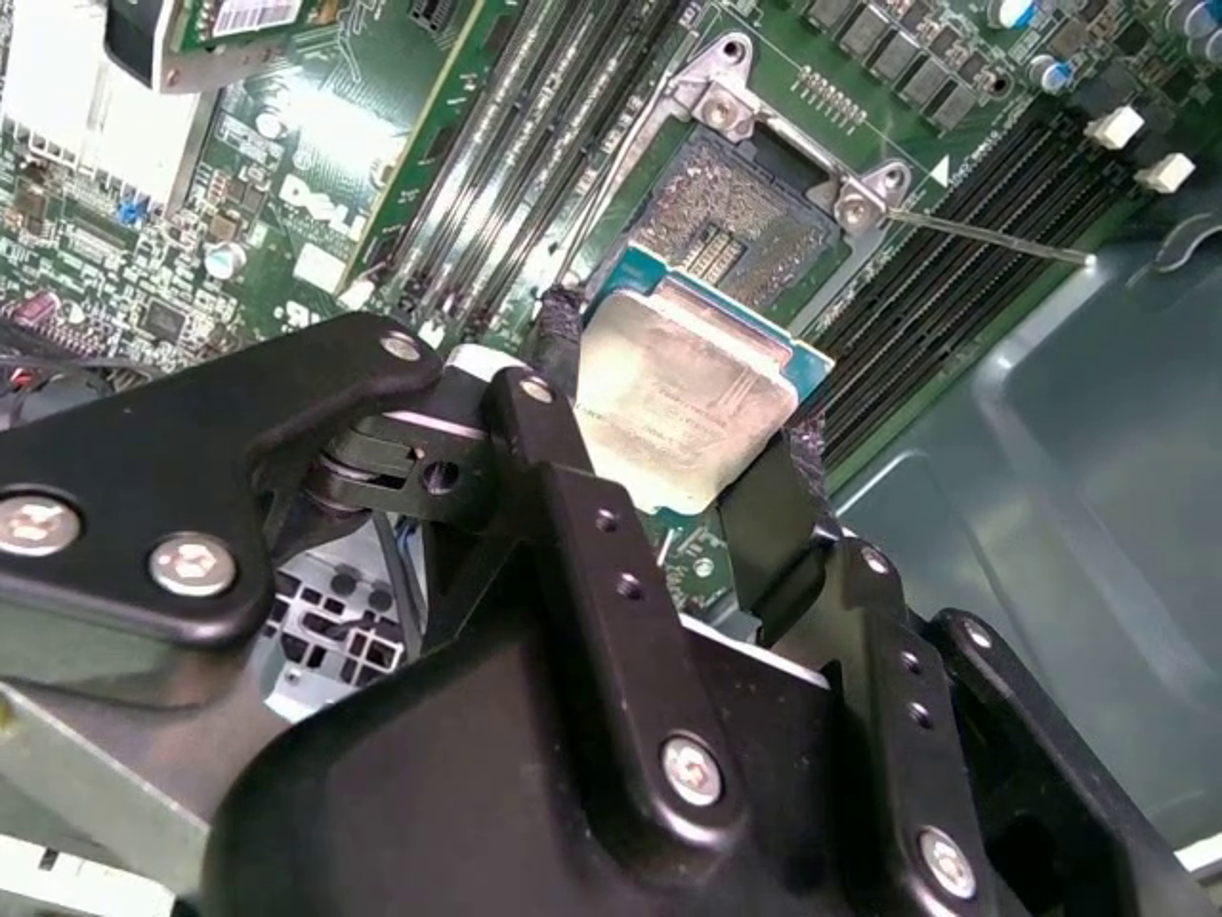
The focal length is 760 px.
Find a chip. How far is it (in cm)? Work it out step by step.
Position in the image: (678, 402)
Edge pixels: (581, 336), (760, 450)
Apparent size = √((760 − 581)² + (450 − 336)²) = 212 px
True size ≈ 4.2 cm
Depth = focal length × true size ÷ apparent size = 760 × 4.2 ÷ 212 = 15.1 cm
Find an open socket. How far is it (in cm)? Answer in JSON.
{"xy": [736, 218], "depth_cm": 21.2}
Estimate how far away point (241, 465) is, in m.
0.073
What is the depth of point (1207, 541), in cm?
15.5
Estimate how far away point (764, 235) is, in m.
0.215
